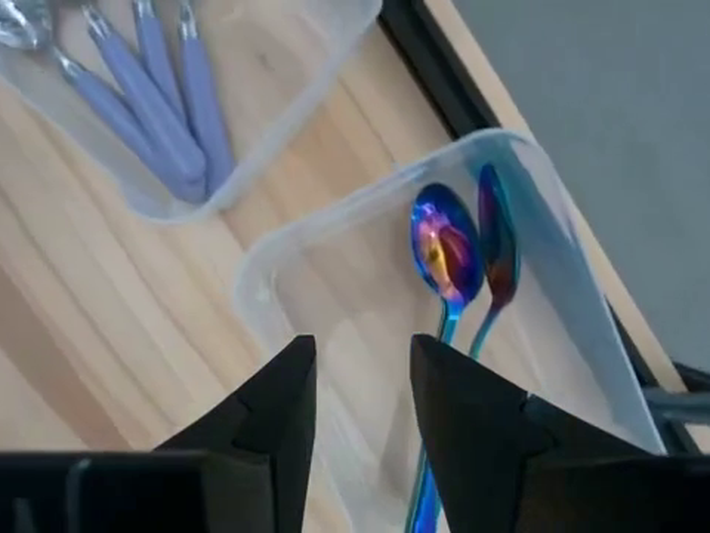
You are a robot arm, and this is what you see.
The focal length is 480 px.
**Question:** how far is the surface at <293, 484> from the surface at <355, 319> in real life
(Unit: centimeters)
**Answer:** 20.3 cm

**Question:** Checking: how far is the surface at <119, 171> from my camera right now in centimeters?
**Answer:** 25.7 cm

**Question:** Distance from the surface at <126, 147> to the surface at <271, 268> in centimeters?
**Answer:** 10.5 cm

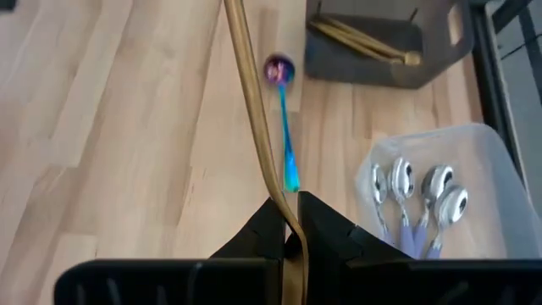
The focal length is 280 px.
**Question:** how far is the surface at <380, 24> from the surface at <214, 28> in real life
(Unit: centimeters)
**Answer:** 25.7 cm

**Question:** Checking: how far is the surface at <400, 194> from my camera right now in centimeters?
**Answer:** 33.3 cm

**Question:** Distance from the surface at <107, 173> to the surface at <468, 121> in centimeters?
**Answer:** 48.6 cm

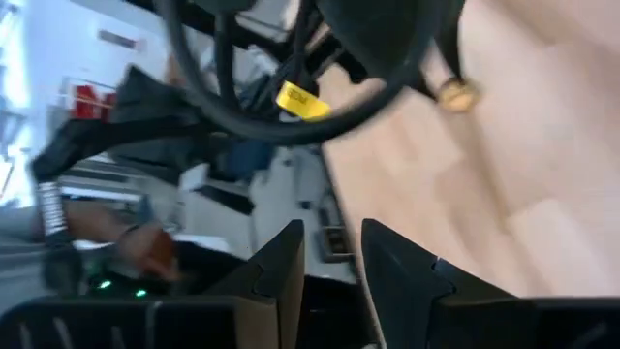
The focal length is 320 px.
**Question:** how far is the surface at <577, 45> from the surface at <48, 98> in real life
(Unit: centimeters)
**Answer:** 411.4 cm

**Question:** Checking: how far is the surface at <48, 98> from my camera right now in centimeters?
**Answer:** 314.0 cm

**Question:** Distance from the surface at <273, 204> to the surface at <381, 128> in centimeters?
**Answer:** 194.5 cm

